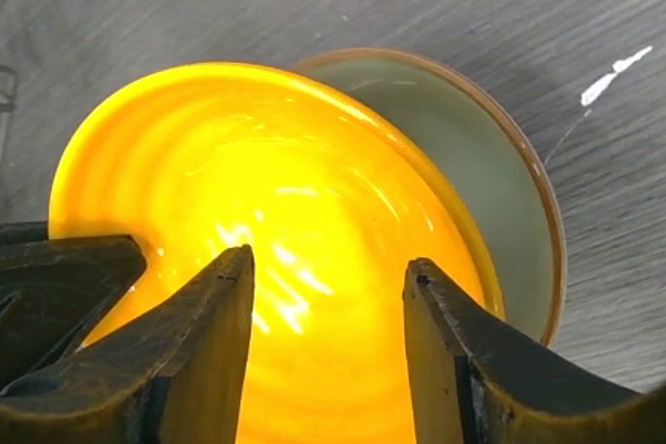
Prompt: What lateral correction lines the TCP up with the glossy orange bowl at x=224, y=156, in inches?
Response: left by 1.2 inches

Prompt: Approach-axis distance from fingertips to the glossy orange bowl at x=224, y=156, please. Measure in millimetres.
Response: 46 millimetres

